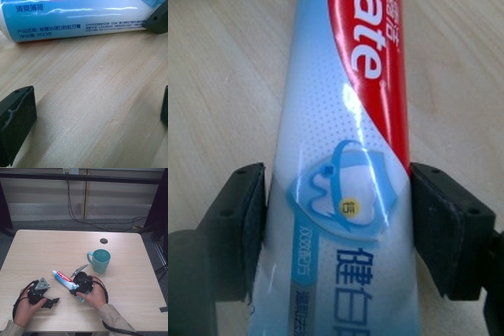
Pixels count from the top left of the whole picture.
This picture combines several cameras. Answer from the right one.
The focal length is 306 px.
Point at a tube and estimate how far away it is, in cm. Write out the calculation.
Location: (341, 140)
Endpoints: (273, 167), (409, 167)
Size in the image = 409 - 273 = 136 px
True size ≈ 3.8 cm
Depth = focal length · true size / size in the image = 306 · 3.8 / 136 = 8.5 cm
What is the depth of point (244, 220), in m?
0.07
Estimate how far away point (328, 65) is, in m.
0.09
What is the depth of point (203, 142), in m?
0.12
